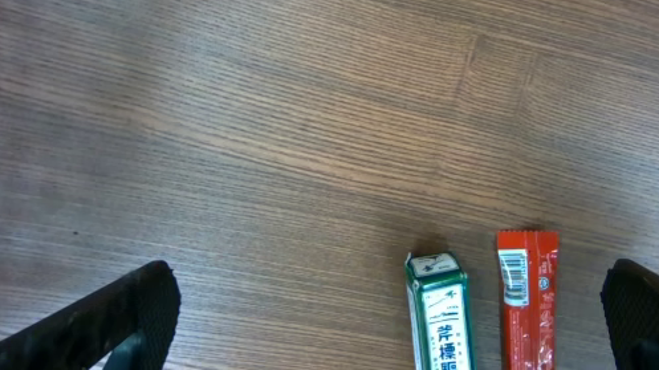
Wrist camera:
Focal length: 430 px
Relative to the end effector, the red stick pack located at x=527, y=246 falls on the right.
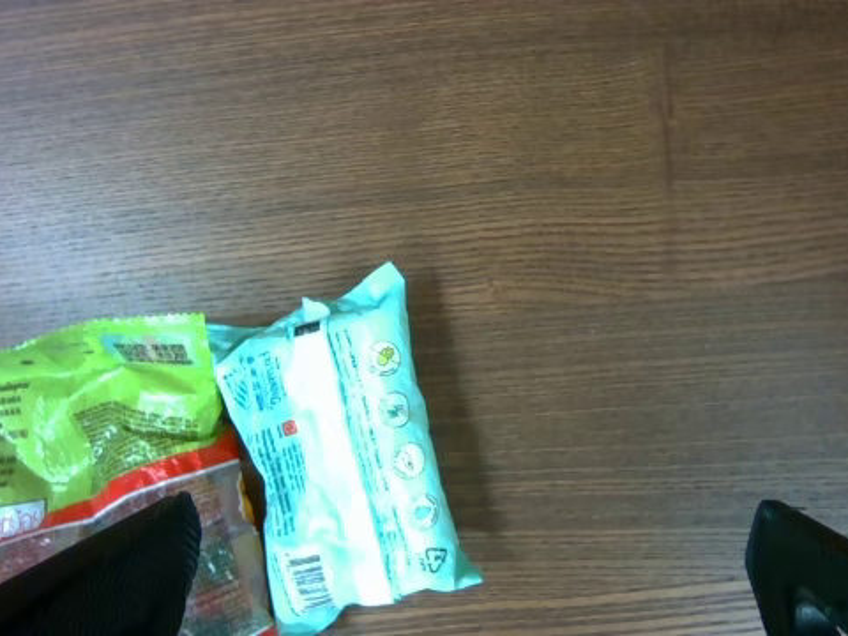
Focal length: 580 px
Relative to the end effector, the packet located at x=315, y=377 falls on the left.
